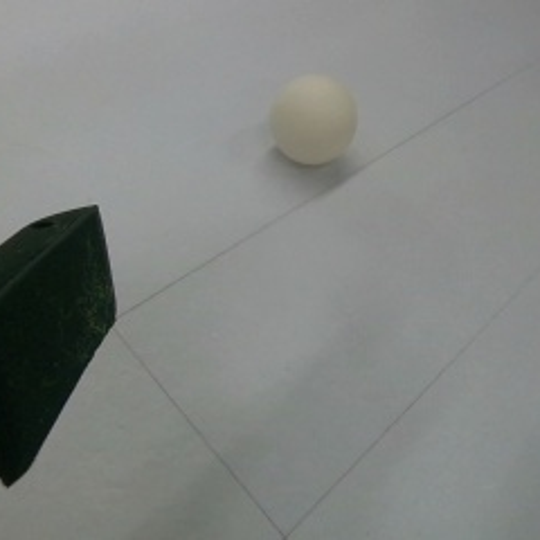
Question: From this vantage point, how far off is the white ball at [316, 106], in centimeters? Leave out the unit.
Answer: 20.9

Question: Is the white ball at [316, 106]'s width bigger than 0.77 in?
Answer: yes

